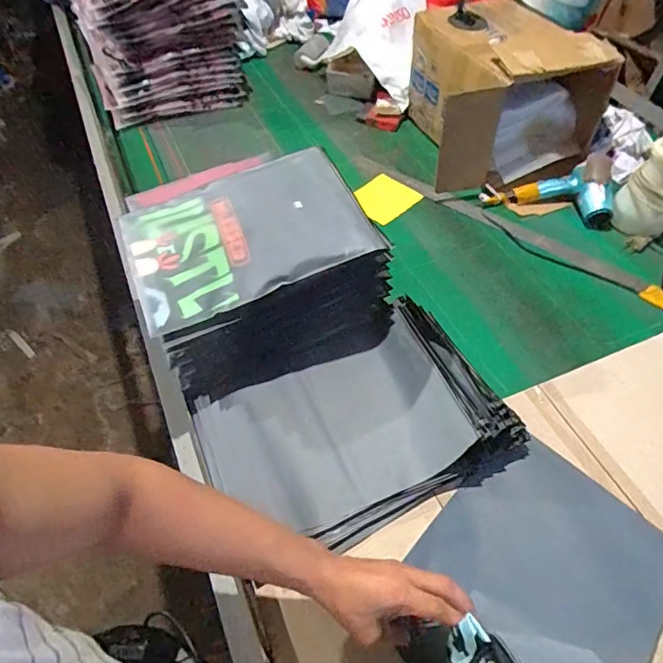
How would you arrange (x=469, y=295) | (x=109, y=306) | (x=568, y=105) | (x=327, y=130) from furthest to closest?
(x=109, y=306) > (x=327, y=130) > (x=568, y=105) > (x=469, y=295)

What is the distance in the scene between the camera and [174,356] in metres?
0.664

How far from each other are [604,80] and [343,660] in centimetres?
112.5

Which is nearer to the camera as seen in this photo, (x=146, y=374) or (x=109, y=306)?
(x=146, y=374)

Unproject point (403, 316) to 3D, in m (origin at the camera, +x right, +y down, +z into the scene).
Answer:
(0.113, -0.023, 0.779)

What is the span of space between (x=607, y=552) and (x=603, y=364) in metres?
0.296

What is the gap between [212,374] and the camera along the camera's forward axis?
0.727m

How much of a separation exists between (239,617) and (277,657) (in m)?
0.063

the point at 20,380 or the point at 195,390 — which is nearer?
the point at 195,390

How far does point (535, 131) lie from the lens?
1.041m

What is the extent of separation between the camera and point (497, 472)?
66.8cm

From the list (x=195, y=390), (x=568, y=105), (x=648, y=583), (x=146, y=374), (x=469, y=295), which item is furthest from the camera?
(x=146, y=374)

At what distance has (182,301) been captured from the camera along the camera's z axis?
66.6 centimetres

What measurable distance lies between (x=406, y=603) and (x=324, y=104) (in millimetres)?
1203

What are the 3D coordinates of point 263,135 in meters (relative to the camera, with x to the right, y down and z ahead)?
(-0.175, -0.502, 1.269)

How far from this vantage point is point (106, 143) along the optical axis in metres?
1.342

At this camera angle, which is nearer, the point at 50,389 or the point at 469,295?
the point at 469,295

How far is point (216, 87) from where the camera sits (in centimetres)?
125.1

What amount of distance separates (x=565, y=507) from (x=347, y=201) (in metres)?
0.511

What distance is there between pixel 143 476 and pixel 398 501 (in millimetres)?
330

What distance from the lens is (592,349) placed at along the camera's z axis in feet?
2.616

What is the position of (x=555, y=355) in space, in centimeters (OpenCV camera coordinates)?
(35.7, 3.8, 78.9)

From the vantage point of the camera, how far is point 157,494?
17.40 inches
